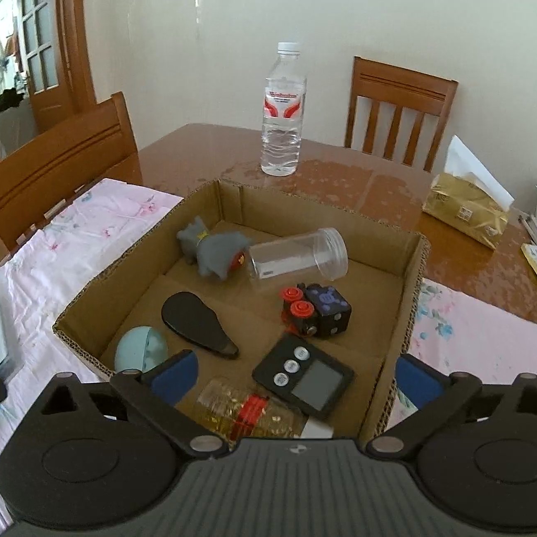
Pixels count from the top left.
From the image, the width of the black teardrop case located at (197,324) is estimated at 1.4 in.
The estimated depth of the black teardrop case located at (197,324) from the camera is 10.1 in.
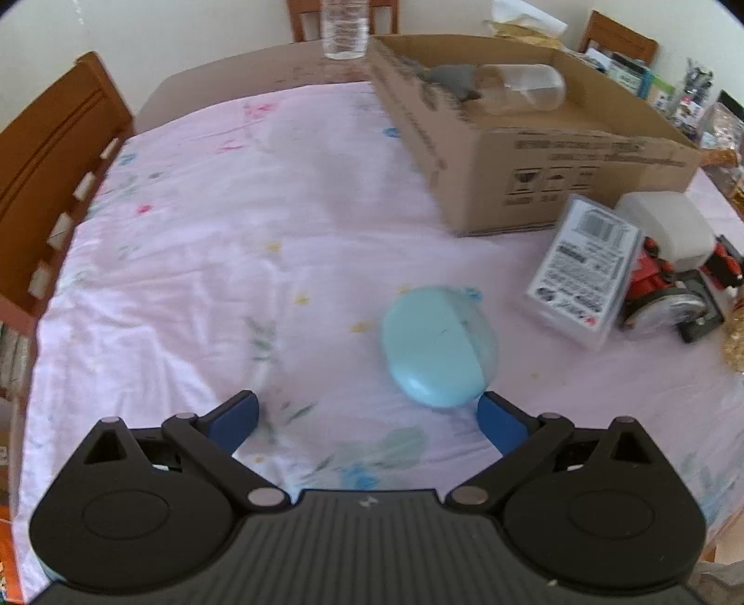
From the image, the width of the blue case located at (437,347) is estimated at 1.9 in.
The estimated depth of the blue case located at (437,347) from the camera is 5.6 in.
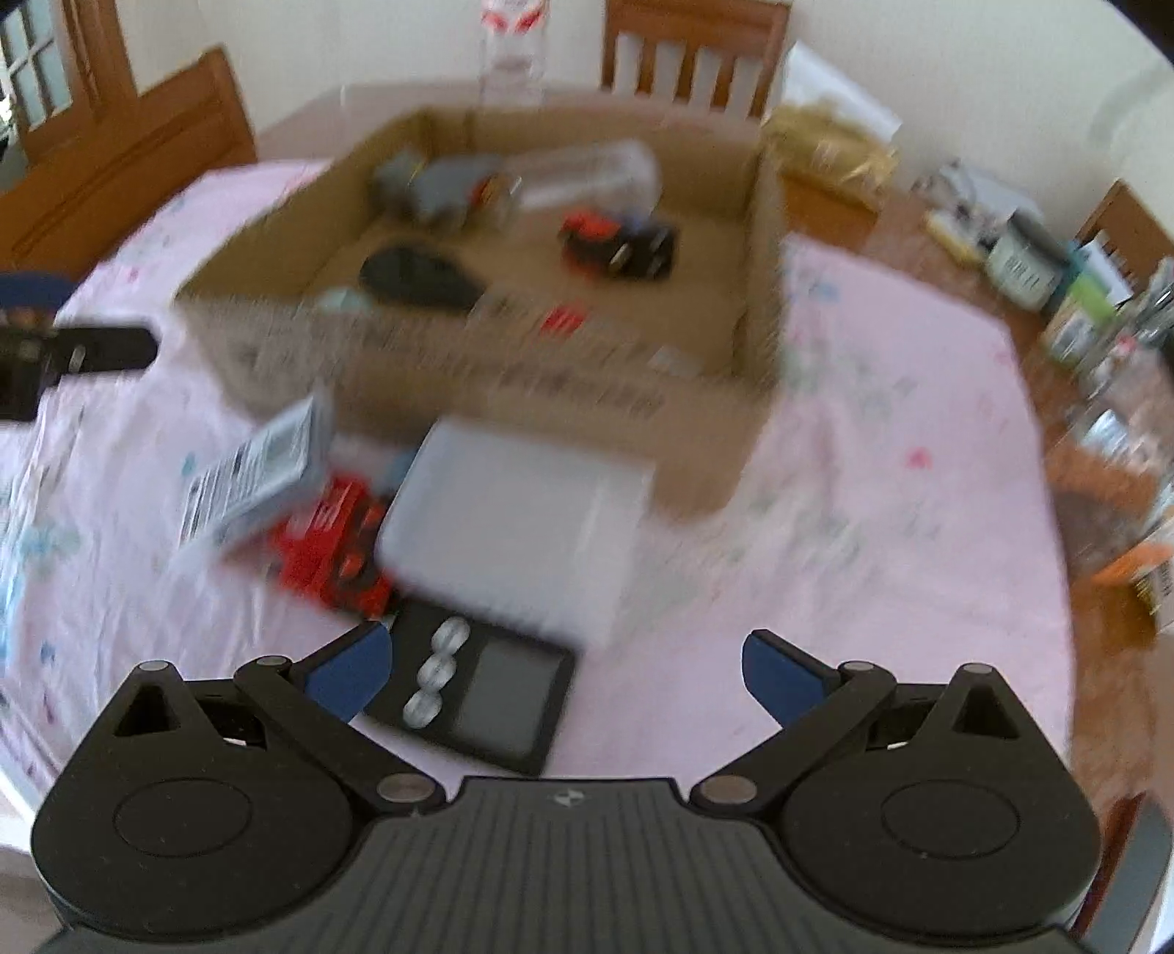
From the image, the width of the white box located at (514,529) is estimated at 3.3 in.
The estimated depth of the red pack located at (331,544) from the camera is 7.2 in.
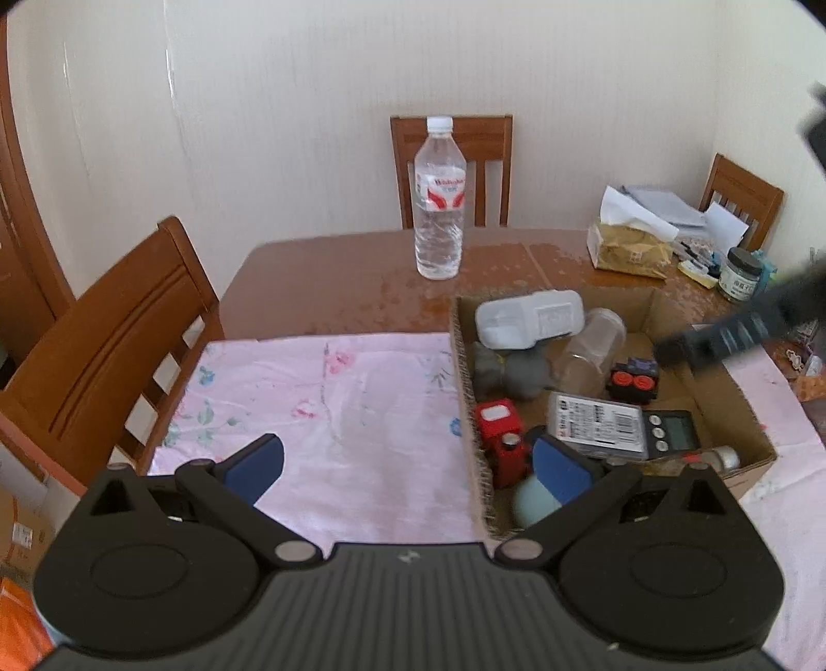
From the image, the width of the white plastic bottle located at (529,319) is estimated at 1.6 in.
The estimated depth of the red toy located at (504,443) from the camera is 9.6 in.
